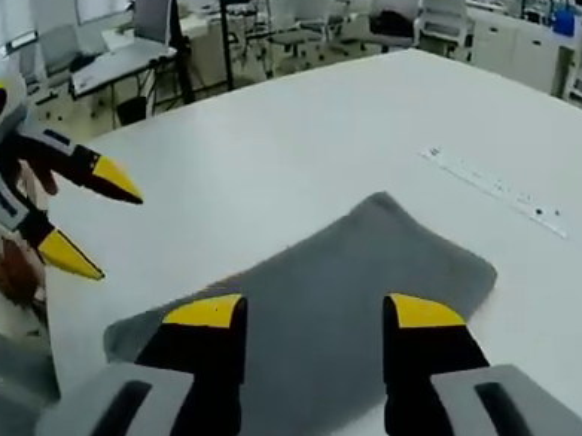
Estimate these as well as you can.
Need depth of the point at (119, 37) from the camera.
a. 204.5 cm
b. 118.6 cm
a

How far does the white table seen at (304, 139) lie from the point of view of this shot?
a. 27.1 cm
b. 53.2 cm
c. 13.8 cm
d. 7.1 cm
b

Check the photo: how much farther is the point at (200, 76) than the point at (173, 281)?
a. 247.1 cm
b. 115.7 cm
a

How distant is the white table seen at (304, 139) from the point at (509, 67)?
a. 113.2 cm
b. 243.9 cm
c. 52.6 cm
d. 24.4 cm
b

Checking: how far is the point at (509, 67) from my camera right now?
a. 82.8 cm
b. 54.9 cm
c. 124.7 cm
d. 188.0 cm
d

